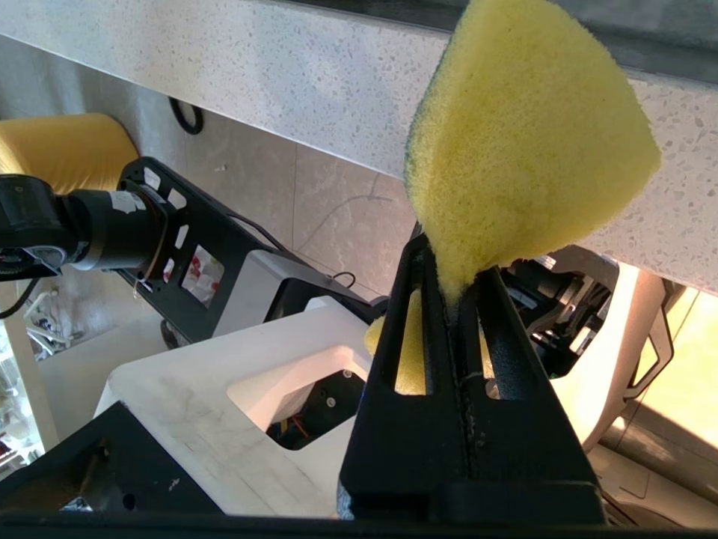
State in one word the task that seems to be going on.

Cleaning

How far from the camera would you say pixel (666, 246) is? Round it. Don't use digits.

twenty-six centimetres

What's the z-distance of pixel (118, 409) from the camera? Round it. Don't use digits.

twenty-six centimetres

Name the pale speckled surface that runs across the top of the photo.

It is a speckled stone-like countertop.

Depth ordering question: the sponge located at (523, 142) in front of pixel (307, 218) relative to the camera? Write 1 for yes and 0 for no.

1

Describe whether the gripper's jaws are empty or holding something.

The gripper's jaws are holding something.

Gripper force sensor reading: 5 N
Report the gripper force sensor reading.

The gripper force sensor reads 5 N.

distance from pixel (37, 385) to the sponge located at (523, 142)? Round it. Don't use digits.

one hundred fifty-eight centimetres

